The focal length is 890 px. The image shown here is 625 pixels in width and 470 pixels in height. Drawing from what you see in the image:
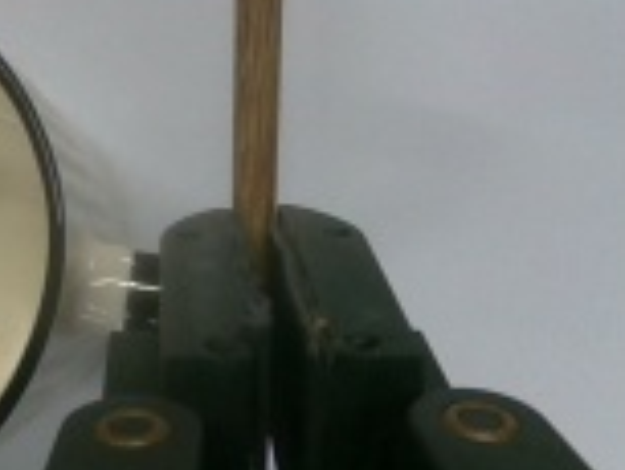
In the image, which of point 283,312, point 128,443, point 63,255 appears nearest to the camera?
point 128,443

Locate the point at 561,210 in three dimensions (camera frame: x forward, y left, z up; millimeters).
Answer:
(226, -59, 6)

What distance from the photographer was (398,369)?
0.262 ft

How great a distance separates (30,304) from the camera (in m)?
0.209

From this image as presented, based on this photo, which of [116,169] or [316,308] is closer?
[316,308]

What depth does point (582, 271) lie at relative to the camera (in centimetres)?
22.6

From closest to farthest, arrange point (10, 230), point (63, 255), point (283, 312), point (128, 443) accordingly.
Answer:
point (128, 443) → point (283, 312) → point (63, 255) → point (10, 230)

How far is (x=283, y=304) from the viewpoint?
94mm

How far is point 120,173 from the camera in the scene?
0.218 m

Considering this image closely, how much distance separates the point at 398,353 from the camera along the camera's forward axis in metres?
0.080

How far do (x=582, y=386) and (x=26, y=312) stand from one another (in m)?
0.135

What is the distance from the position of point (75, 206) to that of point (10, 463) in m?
0.111

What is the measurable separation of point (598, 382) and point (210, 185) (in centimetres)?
10.4

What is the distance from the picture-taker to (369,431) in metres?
0.080

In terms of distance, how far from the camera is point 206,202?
0.219 metres

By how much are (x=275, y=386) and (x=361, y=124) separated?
136 millimetres

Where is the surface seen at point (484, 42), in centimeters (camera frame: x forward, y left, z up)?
(22.6, -4.1, 4.7)

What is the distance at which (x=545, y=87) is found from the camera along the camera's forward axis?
8.92 inches

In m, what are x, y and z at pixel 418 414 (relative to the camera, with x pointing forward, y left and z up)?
(0.076, -0.008, -0.015)

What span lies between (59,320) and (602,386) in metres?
0.147

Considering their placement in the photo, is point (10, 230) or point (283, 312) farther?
point (10, 230)

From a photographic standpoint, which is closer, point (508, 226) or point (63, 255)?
point (63, 255)
